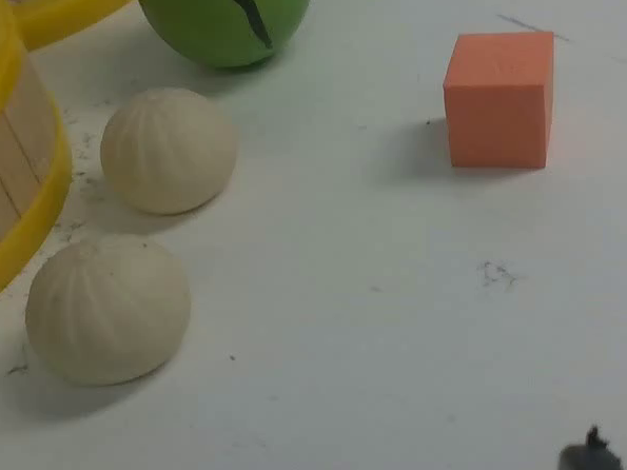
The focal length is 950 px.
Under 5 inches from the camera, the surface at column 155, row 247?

no

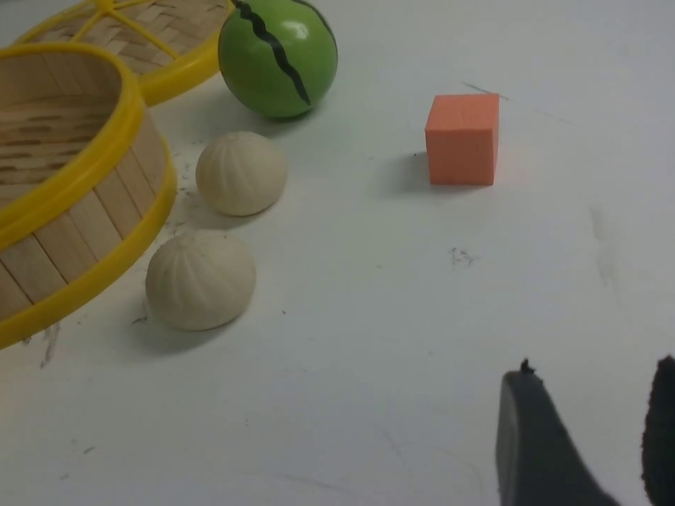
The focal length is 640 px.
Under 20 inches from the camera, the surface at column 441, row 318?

yes

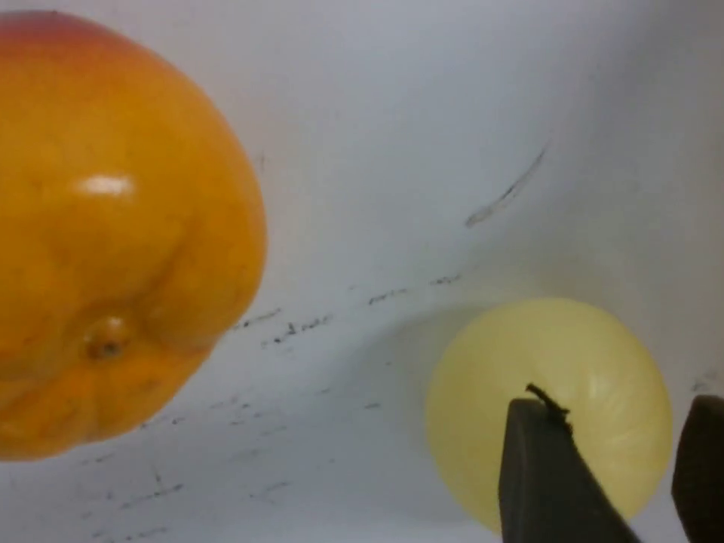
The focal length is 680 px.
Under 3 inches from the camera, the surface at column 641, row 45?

no

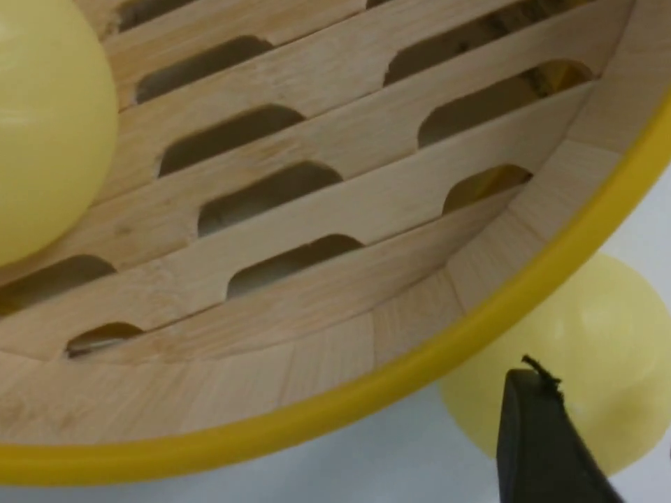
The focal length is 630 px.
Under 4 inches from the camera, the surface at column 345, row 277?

no

